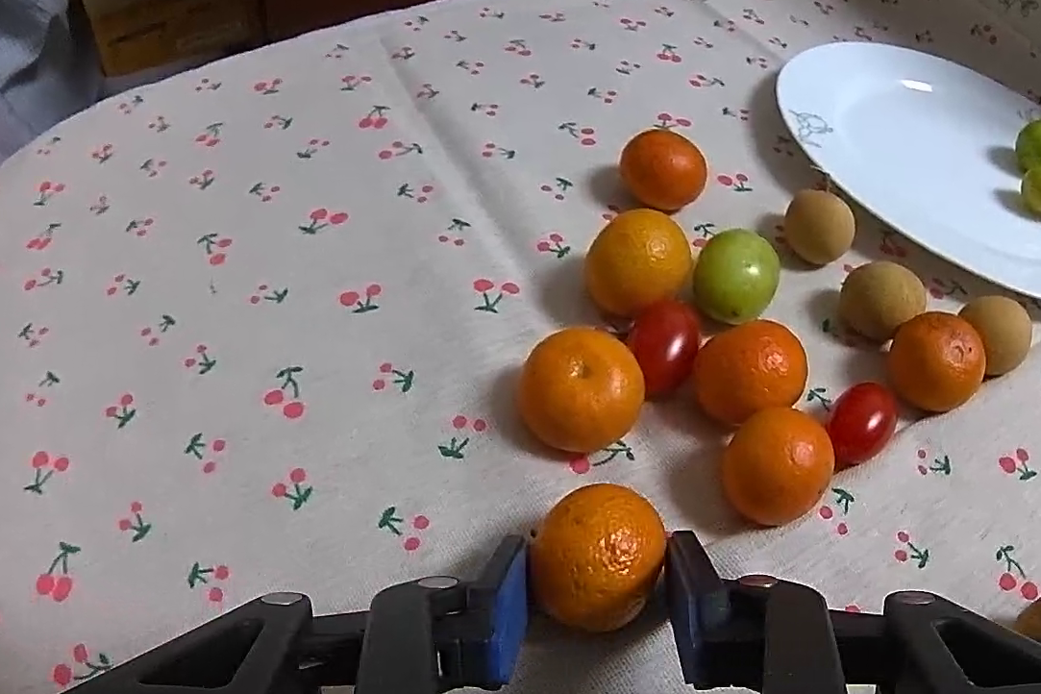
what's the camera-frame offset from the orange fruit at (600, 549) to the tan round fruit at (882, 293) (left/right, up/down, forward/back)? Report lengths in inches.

3.6 to the right, 2.4 up and 3.3 forward

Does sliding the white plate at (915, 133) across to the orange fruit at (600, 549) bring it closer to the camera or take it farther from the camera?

closer

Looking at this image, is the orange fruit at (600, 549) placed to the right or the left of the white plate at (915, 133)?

left

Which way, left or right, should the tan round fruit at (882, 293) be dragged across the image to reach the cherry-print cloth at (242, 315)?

left

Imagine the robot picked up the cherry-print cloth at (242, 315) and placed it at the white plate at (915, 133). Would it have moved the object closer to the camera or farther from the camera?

farther

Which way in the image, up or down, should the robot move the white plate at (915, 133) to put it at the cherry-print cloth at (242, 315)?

down

